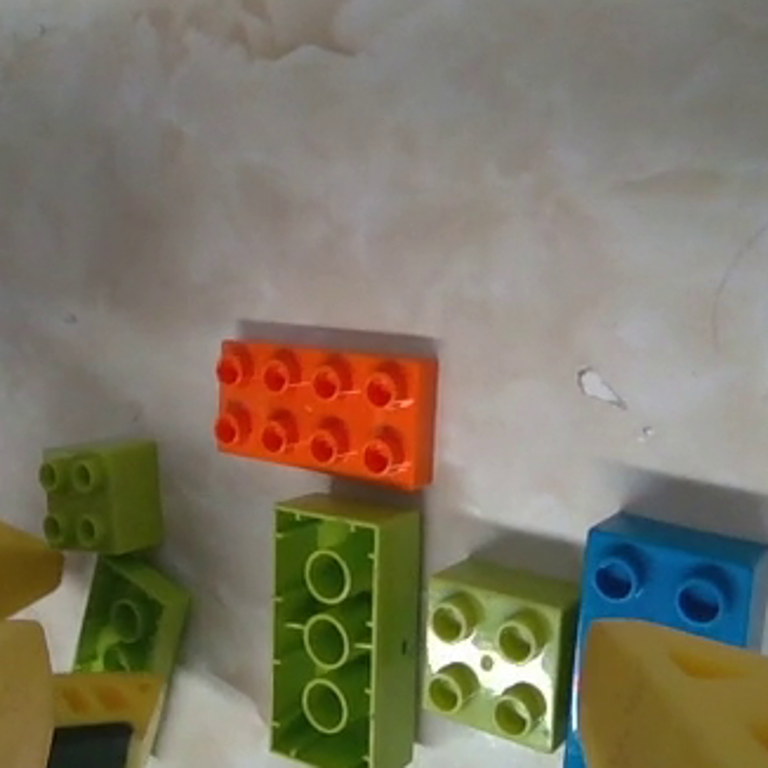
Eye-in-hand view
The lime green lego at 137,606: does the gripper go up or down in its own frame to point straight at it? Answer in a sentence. In the gripper's frame, pointing straight at the lime green lego at 137,606 requires the gripper to move down.
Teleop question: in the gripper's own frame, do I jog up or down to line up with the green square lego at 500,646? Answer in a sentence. For pointing at the green square lego at 500,646, the required vertical shift in the gripper's own frame is down.
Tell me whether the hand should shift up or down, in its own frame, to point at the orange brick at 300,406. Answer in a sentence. To aim directly at the orange brick at 300,406, the end effector must shift, in its own frame, down.
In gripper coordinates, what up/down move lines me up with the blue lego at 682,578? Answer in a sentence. In the gripper frame, the vertical correction needed to align with the blue lego at 682,578 is 1.9 inches down.
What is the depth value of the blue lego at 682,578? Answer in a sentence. The photo places the blue lego at 682,578 at a depth of 6.9 inches.
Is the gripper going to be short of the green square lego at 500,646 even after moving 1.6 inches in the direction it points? yep
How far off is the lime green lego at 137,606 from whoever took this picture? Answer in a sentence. The range from the camera to the lime green lego at 137,606 is 10.8 inches.
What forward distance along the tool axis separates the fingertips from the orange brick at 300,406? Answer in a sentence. The forward offset of the orange brick at 300,406 from the gripper's fingertips along the gripper's pointing direction is 5.5 inches.
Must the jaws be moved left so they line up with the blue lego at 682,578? nope
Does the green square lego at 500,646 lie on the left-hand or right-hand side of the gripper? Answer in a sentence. With the gripper as reference, the green square lego at 500,646 sits to the right.
